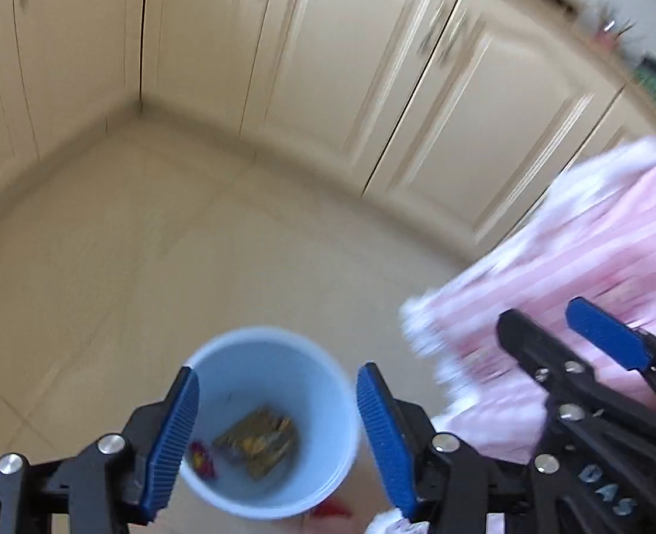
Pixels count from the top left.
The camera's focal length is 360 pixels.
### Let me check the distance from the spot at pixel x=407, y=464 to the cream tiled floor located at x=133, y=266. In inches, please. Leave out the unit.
32.1

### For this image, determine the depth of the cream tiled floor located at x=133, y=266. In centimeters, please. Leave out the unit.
74.2

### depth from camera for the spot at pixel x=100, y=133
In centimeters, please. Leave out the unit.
92.8

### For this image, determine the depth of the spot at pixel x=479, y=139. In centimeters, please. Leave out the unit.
77.7

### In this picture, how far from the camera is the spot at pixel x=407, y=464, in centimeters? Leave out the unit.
7.2

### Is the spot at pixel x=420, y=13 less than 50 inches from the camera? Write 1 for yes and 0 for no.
1

